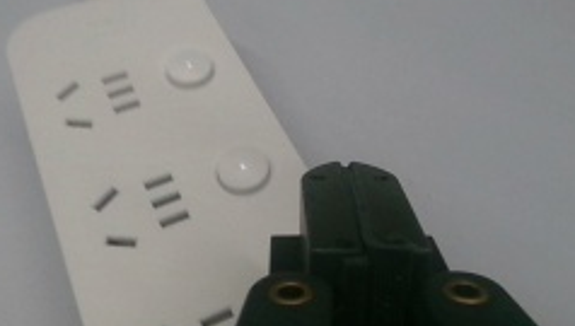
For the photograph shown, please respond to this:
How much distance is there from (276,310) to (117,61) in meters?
0.125

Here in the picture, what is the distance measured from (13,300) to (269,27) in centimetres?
14.4

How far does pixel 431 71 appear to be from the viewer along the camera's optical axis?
0.714 feet

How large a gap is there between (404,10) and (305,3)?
1.78 inches

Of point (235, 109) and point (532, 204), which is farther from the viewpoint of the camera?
point (532, 204)

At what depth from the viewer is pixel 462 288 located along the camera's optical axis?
7.2cm

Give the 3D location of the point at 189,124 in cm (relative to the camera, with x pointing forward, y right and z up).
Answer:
(15.5, -2.9, 1.1)

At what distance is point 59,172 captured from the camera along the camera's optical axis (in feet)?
0.469

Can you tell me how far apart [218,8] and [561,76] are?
150mm

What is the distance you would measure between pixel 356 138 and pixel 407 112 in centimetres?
2.5

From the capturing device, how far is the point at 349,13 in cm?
23.7

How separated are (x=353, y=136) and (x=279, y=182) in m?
0.059

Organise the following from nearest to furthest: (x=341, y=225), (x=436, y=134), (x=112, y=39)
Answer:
(x=341, y=225)
(x=112, y=39)
(x=436, y=134)

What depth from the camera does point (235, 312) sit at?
123mm

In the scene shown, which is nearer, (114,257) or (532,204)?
(114,257)

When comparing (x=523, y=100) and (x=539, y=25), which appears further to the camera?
(x=539, y=25)

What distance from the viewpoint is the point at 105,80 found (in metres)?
0.163

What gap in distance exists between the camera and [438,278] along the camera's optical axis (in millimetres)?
73

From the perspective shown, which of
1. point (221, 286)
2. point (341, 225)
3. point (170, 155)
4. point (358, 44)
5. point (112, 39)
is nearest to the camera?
point (341, 225)

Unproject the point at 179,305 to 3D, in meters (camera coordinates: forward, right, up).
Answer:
(0.124, -0.025, -0.034)

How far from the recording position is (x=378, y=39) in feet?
0.745

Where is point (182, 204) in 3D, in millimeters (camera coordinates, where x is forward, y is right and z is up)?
(140, -28, -11)

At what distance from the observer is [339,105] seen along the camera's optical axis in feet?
0.669
